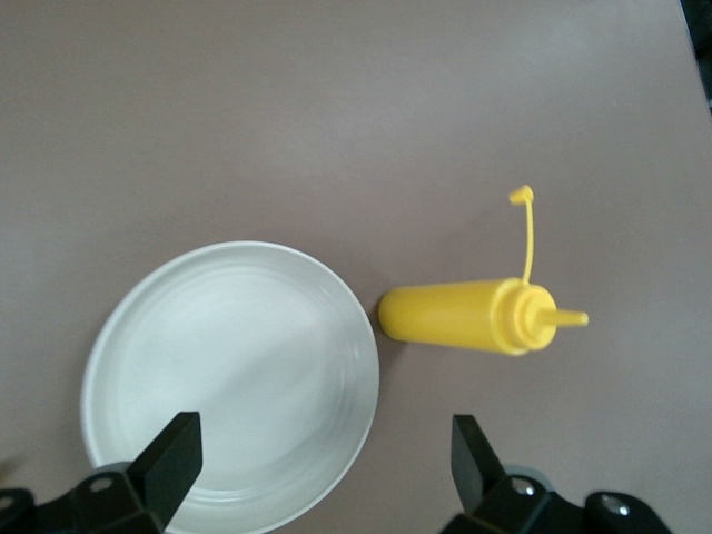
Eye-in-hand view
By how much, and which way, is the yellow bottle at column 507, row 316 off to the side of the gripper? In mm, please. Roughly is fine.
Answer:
Right by 101 millimeters
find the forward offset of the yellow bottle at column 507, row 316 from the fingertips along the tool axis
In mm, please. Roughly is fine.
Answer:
Approximately 97 millimeters
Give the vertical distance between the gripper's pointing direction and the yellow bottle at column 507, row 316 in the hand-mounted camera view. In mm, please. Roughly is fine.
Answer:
Up by 20 millimeters
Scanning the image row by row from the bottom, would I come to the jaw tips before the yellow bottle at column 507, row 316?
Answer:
Yes
